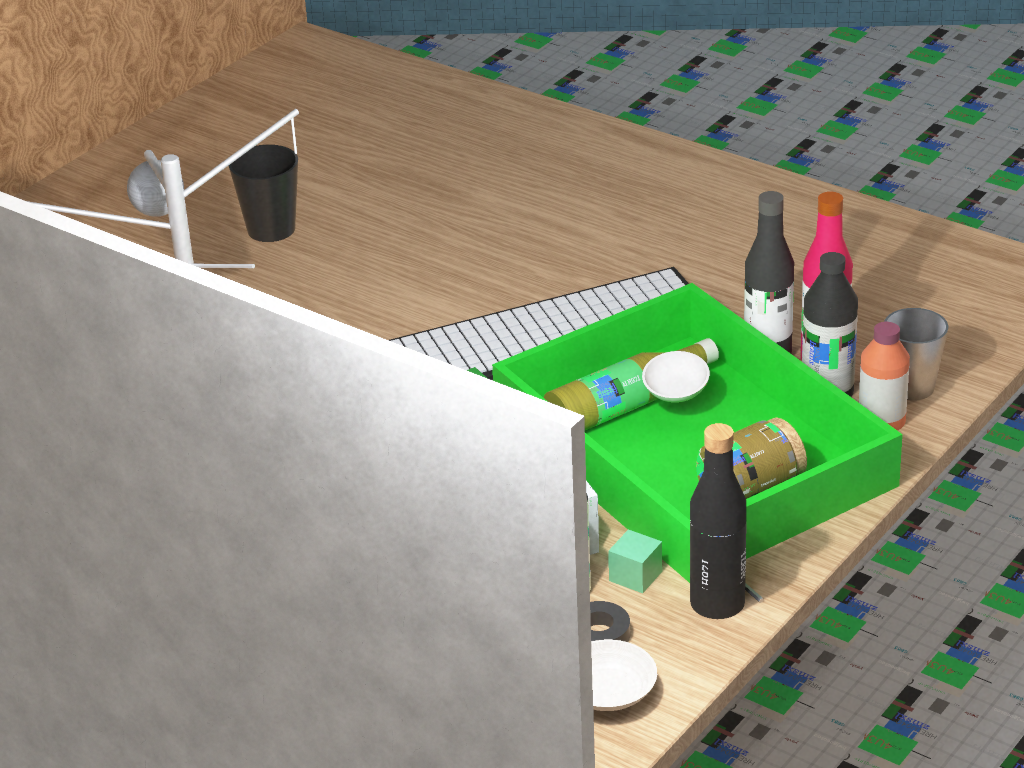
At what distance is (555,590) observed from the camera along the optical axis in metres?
2.20

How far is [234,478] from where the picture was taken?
2.41 meters

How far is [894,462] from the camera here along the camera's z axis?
9.164 feet

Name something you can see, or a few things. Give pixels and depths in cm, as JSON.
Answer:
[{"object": "bowl", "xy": [675, 376], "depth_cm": 293.5}, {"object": "cube", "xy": [635, 561], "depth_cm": 266.2}]

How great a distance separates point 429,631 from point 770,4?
3.07 meters

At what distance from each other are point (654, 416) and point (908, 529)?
38.43 inches

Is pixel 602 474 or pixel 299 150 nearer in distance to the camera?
pixel 602 474

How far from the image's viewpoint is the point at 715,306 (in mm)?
3008

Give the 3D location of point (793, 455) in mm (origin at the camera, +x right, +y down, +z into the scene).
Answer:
(321, 82, 2772)

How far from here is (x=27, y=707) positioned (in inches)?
114.63

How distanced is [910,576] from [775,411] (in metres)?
0.85

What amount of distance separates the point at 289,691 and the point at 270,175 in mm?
672

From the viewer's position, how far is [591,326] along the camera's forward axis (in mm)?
2984

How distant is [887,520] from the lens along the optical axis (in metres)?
2.79

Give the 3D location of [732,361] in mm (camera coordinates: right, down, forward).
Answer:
(274, -28, 3018)

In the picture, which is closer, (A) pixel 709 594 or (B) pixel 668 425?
(A) pixel 709 594

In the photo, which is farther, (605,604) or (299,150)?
(299,150)

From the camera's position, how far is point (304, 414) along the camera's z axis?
7.523 ft
